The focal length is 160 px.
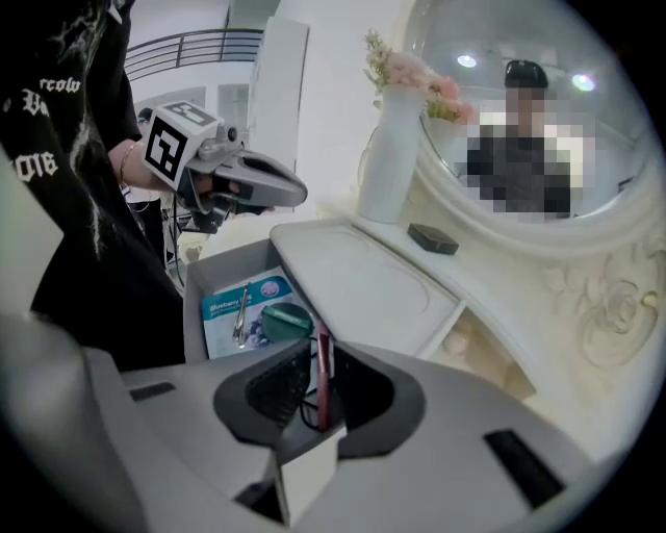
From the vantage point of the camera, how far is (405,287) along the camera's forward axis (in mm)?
161

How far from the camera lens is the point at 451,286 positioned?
15.6 centimetres

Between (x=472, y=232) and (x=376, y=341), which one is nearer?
(x=376, y=341)

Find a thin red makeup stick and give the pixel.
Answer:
(323, 378)

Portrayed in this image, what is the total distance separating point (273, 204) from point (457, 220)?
10.95 inches

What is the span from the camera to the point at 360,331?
4.62 inches

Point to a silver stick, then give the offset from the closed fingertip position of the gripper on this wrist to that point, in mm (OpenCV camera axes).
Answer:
(240, 312), offset (-92, -1, 55)

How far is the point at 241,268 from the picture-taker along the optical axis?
0.21 metres

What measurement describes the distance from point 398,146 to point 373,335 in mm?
272

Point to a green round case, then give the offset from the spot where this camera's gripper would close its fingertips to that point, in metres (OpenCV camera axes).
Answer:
(283,321), offset (-0.040, 0.004, 0.049)

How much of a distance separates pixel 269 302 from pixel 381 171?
0.27m

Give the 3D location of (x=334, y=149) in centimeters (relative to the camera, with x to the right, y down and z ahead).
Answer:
(2.3, -43.6, 50.2)

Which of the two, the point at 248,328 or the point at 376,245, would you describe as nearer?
the point at 248,328

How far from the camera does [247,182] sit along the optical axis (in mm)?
139

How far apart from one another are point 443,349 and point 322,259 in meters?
0.21

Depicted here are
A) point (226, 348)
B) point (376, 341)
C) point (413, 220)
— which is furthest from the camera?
point (413, 220)

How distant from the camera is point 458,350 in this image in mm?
160

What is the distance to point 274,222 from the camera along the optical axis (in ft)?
1.46

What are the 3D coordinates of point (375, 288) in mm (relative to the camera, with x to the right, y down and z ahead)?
(48, 22, 157)

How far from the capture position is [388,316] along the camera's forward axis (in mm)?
130

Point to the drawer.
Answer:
(207, 272)
